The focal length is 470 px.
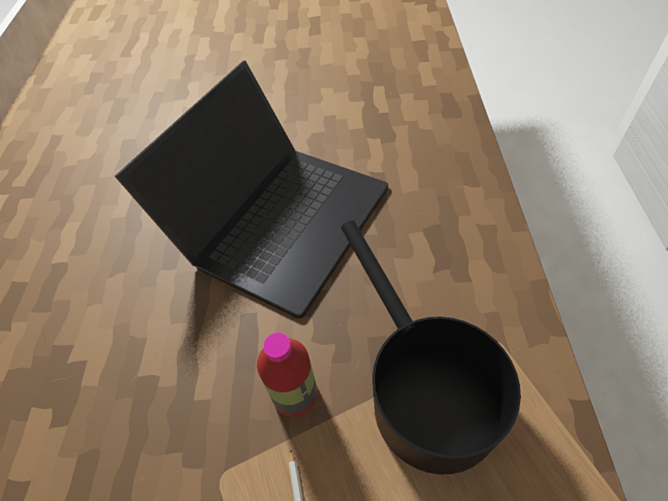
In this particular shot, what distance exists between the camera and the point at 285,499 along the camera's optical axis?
1.892ft

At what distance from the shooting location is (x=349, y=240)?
26.03 inches

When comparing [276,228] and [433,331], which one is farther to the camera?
[276,228]

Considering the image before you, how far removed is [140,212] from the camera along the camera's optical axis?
87.6 cm

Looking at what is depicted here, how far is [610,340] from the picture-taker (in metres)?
1.33

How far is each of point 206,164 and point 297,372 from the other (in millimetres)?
400

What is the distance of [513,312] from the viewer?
70.7cm

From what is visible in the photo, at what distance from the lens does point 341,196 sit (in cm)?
85.1

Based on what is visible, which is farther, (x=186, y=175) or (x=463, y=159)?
(x=463, y=159)

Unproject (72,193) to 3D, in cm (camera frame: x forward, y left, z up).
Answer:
(91.7, 50.7, 11.1)

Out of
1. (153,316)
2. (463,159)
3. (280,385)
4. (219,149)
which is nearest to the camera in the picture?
(280,385)

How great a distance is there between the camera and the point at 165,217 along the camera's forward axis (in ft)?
2.39

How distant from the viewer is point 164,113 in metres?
1.05

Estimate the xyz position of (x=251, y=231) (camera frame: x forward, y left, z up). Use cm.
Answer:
(81.5, 14.1, 3.2)

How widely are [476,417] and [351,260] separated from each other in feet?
0.99

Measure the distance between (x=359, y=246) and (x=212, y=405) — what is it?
0.30m

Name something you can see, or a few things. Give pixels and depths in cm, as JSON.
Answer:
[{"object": "laptop", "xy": [250, 196], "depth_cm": 85.6}, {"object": "pot", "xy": [437, 383], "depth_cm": 64.5}, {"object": "bottle", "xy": [287, 375], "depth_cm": 54.3}]

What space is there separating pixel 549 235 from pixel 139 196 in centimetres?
131.8
